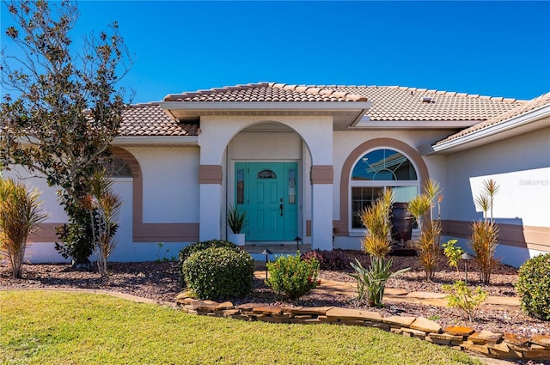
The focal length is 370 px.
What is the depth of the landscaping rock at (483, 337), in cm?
419.5
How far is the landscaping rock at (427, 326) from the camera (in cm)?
454.7
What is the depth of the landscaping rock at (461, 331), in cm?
435.9
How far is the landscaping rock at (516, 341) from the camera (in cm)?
412.5
